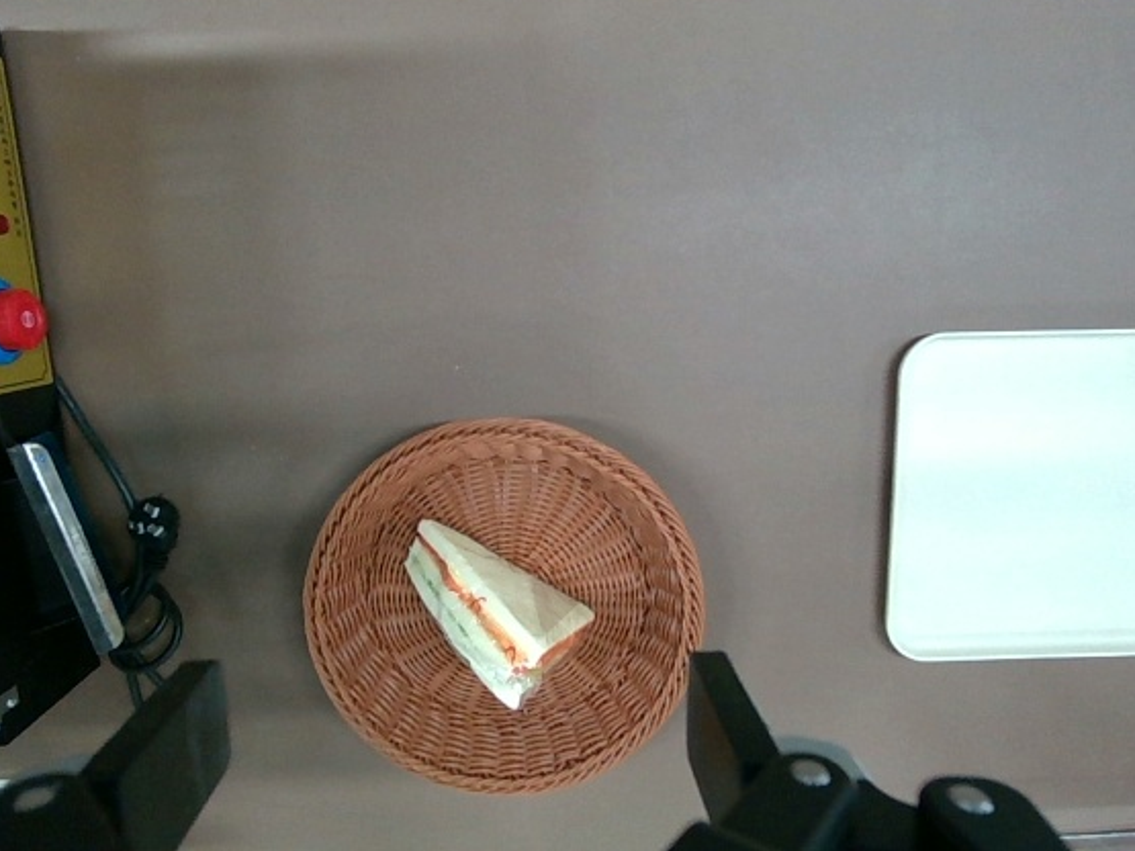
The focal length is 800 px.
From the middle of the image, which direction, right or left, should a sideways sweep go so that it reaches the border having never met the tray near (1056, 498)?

left

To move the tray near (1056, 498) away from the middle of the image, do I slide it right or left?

right

